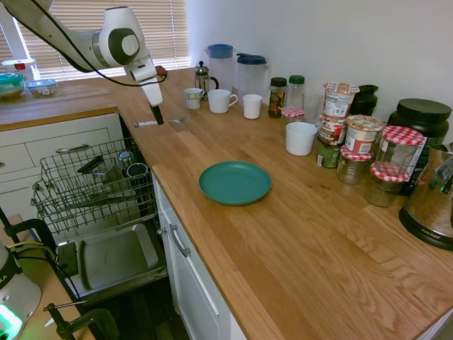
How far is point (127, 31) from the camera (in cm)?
69.2
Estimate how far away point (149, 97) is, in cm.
78.4
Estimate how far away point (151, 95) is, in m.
0.783
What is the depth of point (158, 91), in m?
0.787
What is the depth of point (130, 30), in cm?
70.4
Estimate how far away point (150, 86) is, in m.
0.773
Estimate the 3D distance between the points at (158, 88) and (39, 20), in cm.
30.2
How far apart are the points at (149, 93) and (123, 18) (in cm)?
19.4
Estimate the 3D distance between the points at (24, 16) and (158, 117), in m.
0.438
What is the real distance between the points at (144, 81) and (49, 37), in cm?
23.3
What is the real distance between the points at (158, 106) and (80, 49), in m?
0.268
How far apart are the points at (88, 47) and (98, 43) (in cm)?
3.2
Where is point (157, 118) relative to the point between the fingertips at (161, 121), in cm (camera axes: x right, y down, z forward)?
-0.6, -0.5, -2.4
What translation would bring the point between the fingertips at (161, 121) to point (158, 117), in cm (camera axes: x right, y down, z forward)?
-0.1, -1.0, -2.5
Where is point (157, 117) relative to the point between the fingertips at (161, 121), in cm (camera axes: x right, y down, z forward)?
-0.5, -0.9, -2.7
